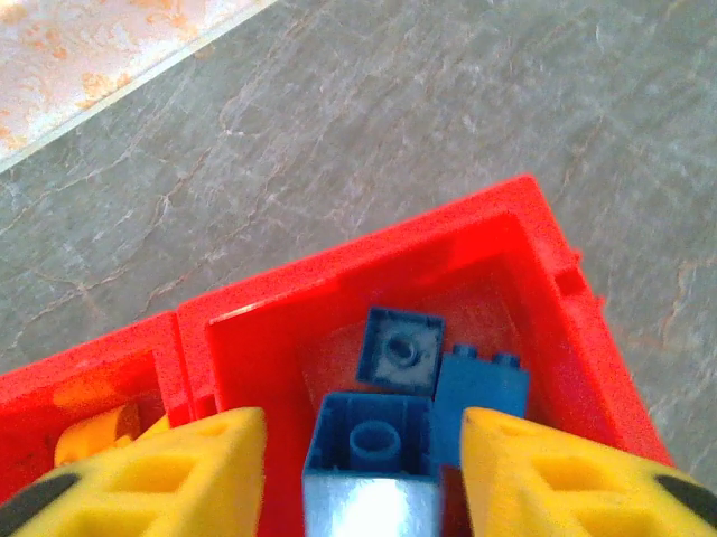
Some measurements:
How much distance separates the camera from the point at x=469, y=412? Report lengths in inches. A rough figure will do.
4 in
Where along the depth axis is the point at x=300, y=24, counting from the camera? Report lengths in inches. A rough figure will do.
10 in
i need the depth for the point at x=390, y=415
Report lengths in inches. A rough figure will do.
6 in
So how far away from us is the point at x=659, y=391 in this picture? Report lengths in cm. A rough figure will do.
18 cm
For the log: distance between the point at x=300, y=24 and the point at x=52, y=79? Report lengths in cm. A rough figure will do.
17 cm
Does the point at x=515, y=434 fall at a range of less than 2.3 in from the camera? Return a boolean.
false
